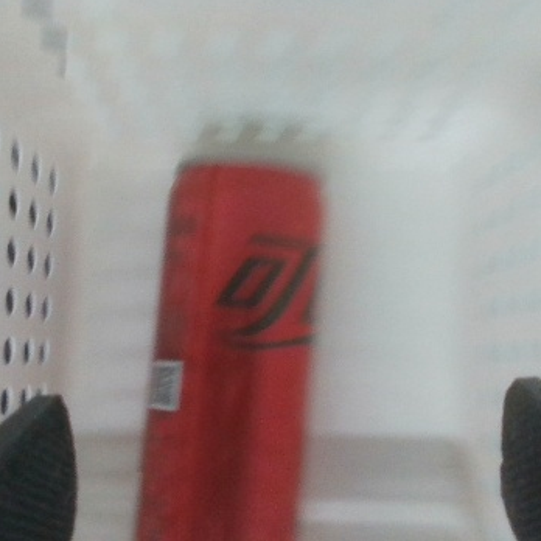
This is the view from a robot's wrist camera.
<question>Checking: how far is the red can at pixel (238, 362) from my camera right now, in cm? Leave out the unit.</question>
<answer>23.1</answer>
<question>What's the horizontal offset of the red can at pixel (238, 362) from the tool tip in this view, in cm? Leave out the unit. Positive means right.</question>
<answer>-1.5</answer>
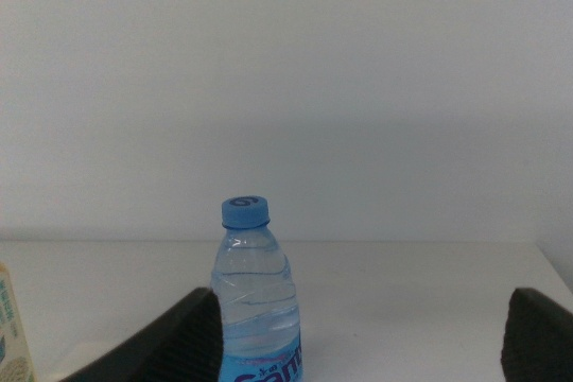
<question>Checking: how far is the yellow bottle at pixel (9, 329) from my camera right now, in cm? Leave out the unit.</question>
<answer>33.8</answer>
<question>What's the horizontal offset of the yellow bottle at pixel (9, 329) from the tool tip in this view, in cm? Leave out the unit. Positive means right.</question>
<answer>-24.0</answer>
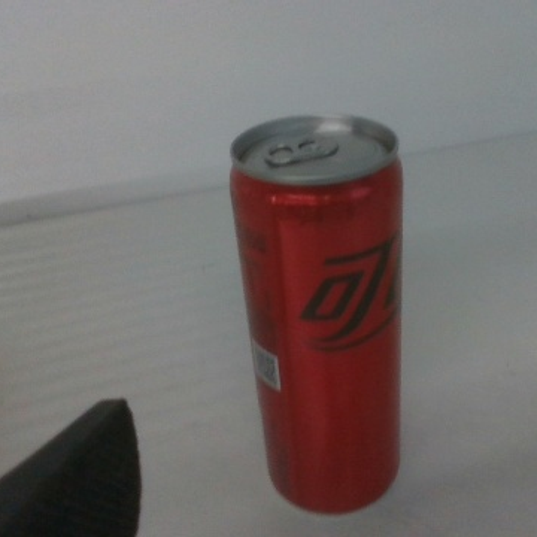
<question>Checking: how far is the can at pixel (318, 322) from my camera right now, in cm? Leave out the unit.</question>
<answer>21.1</answer>
<question>What's the horizontal offset of the can at pixel (318, 322) from the tool tip in this view, in cm? Leave out the unit. Positive means right.</question>
<answer>-0.6</answer>
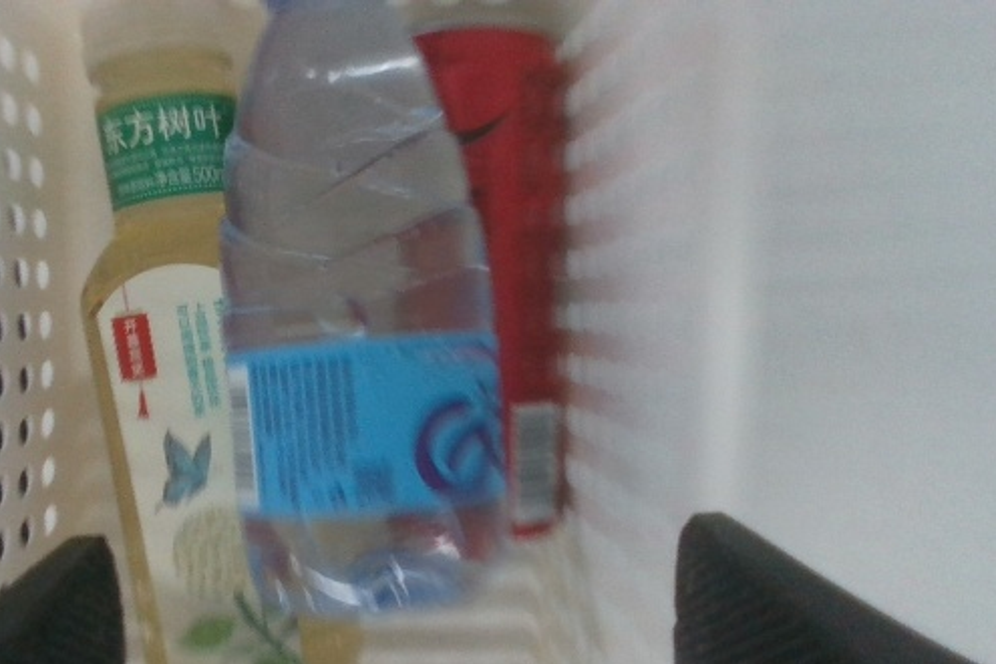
<question>Checking: how far is the red can at pixel (508, 242) from my camera right now, in cm? Leave out the unit.</question>
<answer>24.4</answer>
<question>What's the horizontal offset of the green label at pixel (168, 149) from the tool tip in this view, in cm? Leave out the unit. Count right as positive.</question>
<answer>-6.2</answer>
